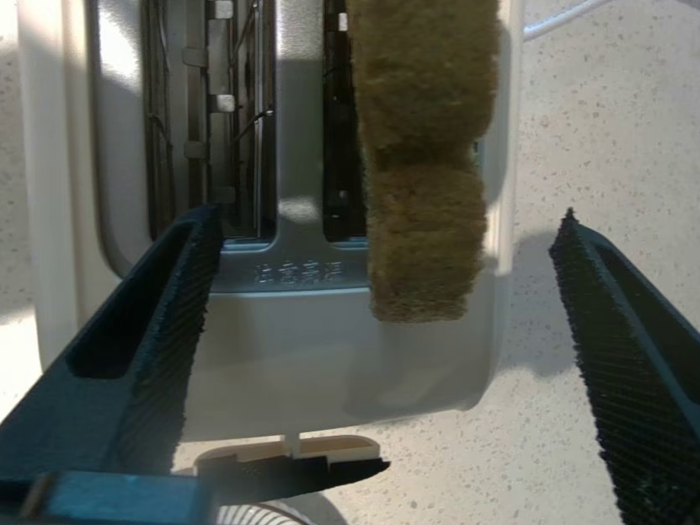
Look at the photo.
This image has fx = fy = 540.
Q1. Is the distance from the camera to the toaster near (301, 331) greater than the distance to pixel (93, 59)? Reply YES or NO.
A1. YES

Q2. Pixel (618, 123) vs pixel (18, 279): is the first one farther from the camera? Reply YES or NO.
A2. YES

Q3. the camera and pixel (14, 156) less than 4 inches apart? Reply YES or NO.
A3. NO

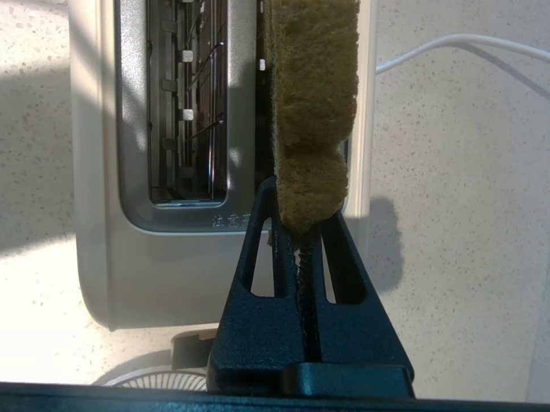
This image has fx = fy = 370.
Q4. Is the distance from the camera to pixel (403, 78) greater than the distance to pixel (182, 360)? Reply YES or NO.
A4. YES

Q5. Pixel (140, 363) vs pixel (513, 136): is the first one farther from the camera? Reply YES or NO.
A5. NO

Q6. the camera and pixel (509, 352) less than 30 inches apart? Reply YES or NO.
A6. YES

